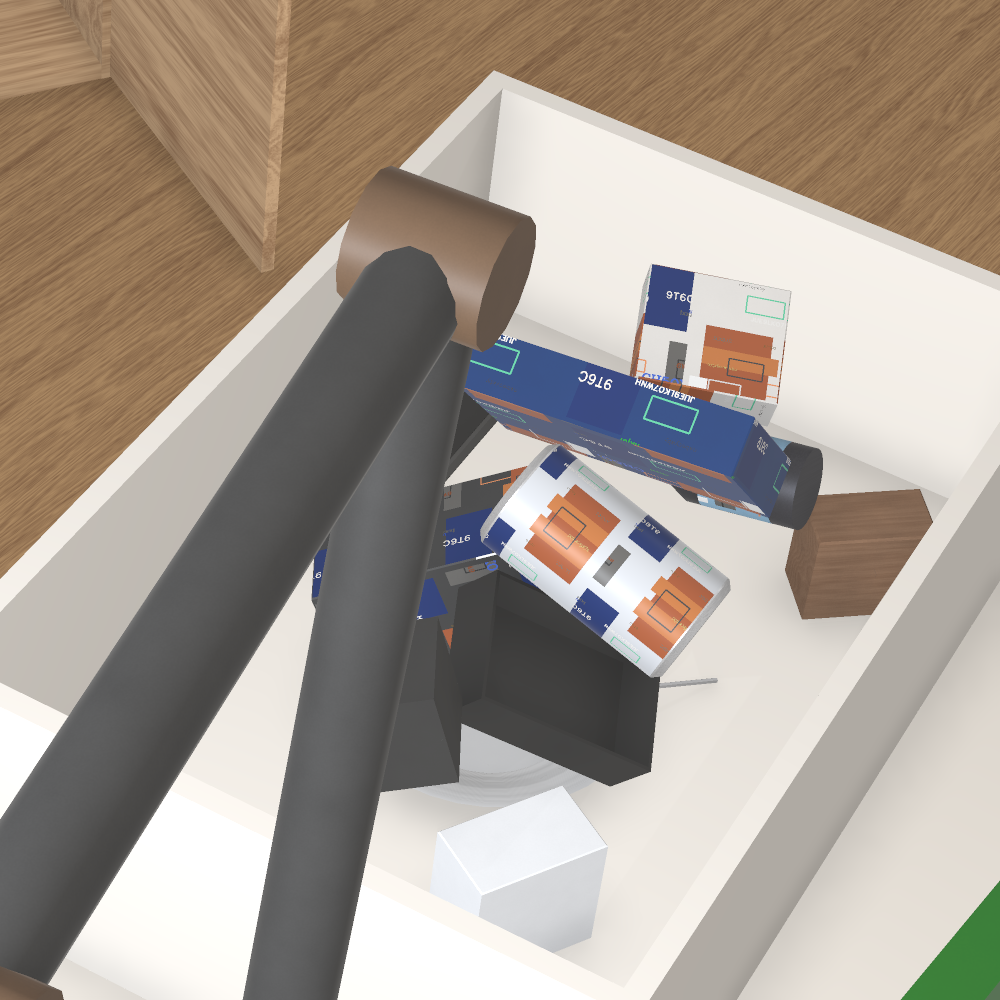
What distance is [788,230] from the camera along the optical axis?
1.967m

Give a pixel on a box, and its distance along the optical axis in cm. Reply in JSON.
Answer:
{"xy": [712, 339], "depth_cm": 188.4}

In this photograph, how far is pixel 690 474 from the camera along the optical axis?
183.0 cm

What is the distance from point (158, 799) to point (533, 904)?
660mm

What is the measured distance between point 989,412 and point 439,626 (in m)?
0.453

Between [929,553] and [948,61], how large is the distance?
6.382ft

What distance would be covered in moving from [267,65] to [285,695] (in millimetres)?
1324

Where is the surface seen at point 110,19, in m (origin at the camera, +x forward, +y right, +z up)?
(3.391, -0.401, 0.495)

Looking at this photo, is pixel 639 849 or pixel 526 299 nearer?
pixel 639 849

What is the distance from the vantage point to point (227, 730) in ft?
6.022

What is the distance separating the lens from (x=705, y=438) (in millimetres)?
1794

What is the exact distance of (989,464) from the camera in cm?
180.7

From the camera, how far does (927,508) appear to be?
6.332 feet

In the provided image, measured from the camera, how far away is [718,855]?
1.586 metres

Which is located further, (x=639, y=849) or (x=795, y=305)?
(x=795, y=305)

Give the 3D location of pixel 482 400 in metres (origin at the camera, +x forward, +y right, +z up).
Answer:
(1.863, -0.010, 0.056)

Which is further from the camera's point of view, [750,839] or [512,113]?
[512,113]

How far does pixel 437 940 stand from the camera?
1548 millimetres

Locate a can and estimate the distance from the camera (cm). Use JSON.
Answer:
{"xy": [604, 559], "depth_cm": 169.6}
